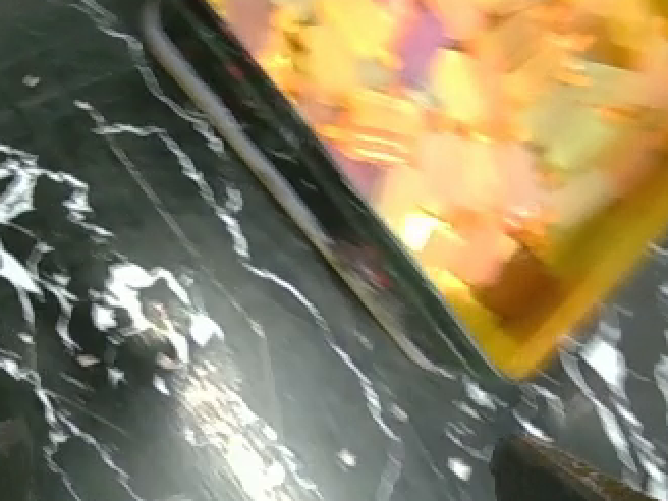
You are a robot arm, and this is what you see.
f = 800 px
[request] Give the depth of the spot at pixel (x=320, y=383) relative to the camera. Measure in metres. Number only.
[reply] 0.290
[request] Work out which of the spot at pixel (x=168, y=475) and the spot at pixel (x=538, y=190) is closer to the camera.
[reply] spot at pixel (x=168, y=475)
[request] In the actual world, the spot at pixel (x=168, y=475) is how far from the spot at pixel (x=324, y=426)? Measure in metres. Number only.
[reply] 0.060
[request] I need to know: is the spot at pixel (x=324, y=426) over 0.51 m from the camera? Answer yes or no.
[reply] No
[request] What distance separates the spot at pixel (x=536, y=159) from the camera? Measure in metres. Number only.
[reply] 0.313
[request] Estimate depth: the spot at pixel (x=436, y=300). Measure in metres. Number only.
[reply] 0.246
[request] Looking at this photo, what's the depth of the spot at pixel (x=267, y=13)? Measure in metres. Number only.
[reply] 0.273
